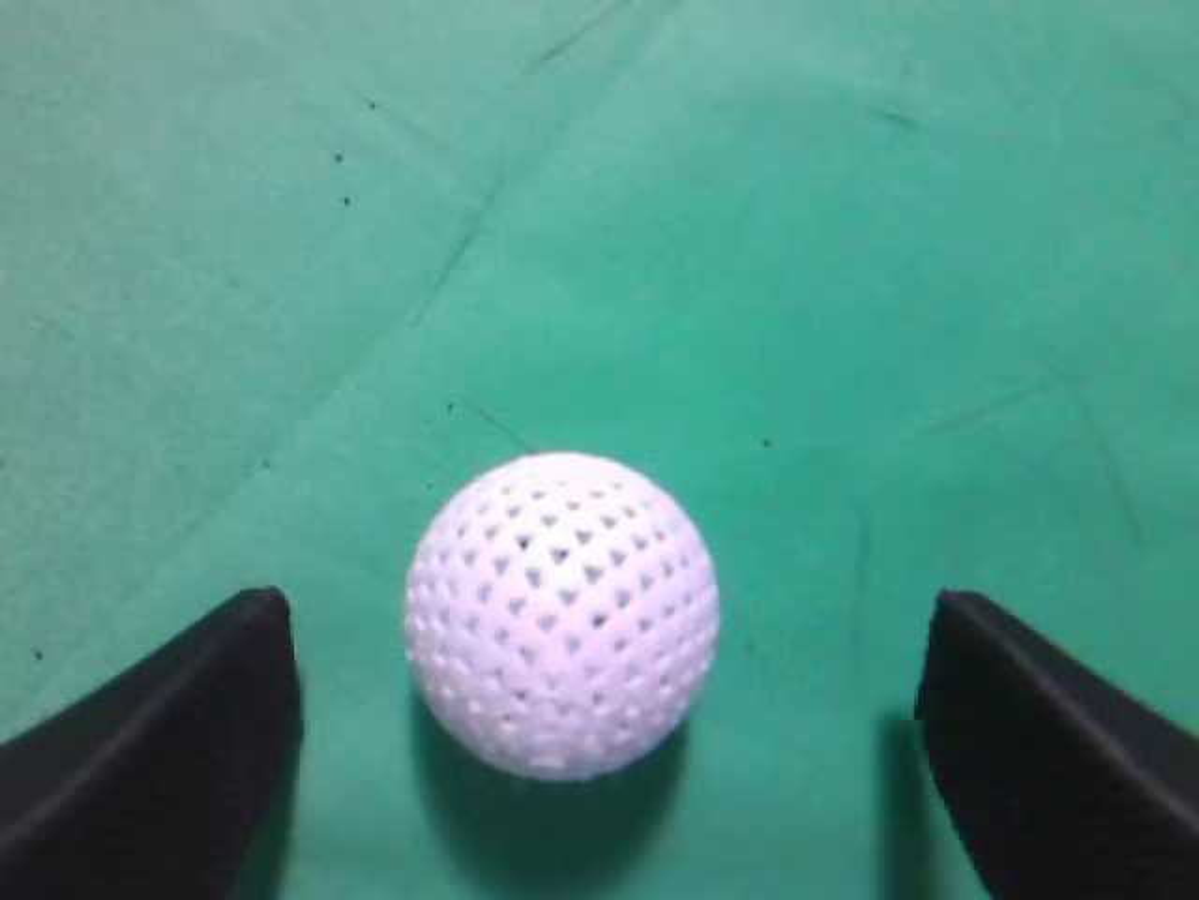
**the ball seen at (564, 612) how wide
I need it in meters. Return JSON.**
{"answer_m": 0.038}

**Please report the distance between the lens and the ball seen at (564, 612). I need it in meters. Return JSON.**
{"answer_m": 0.100}

